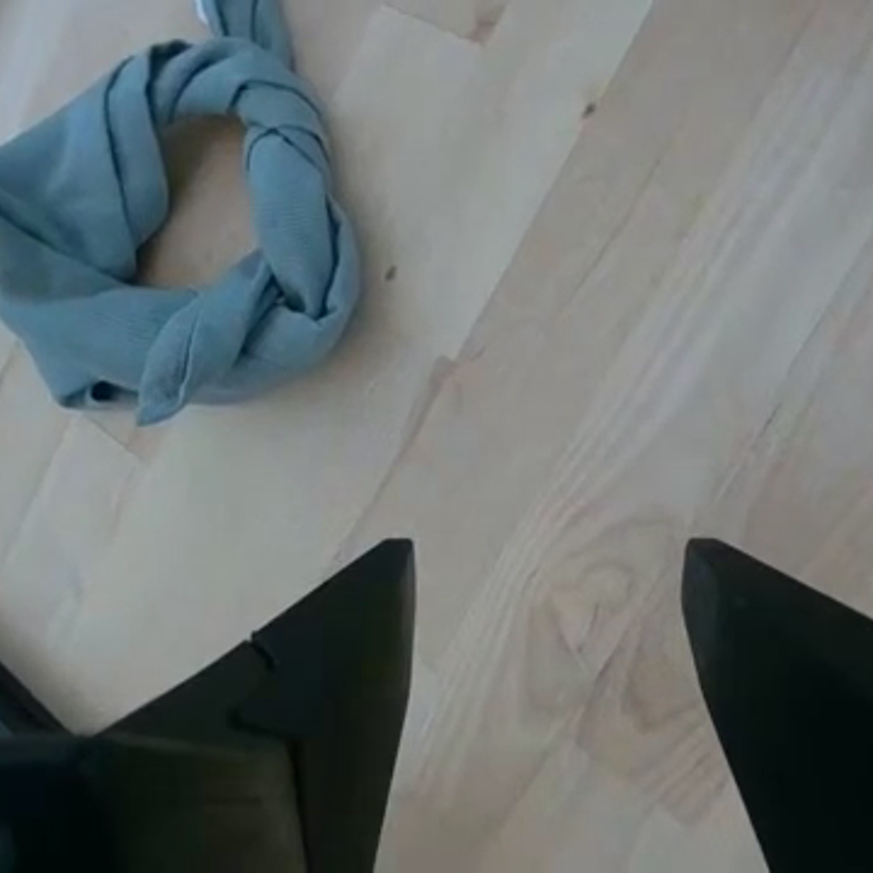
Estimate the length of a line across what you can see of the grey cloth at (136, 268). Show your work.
Physical span ~ 12.7 cm
Edges: (26, 346), (324, 137)
Apparent span = sqrt((324 - 26)**2 + (346 - 137)**2) = 364 px
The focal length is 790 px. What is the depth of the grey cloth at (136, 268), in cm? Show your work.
Distance from the camera = focal length * physical span / apparent span = 790 * 12.7 / 364 = 27.6 cm
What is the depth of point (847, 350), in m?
0.22
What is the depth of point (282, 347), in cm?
25.3
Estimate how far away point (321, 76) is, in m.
0.29
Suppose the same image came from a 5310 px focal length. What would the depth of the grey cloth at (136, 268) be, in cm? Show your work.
Distance from the camera = focal length * physical span / apparent span = 5310 * 12.7 / 364 = 185.3 cm
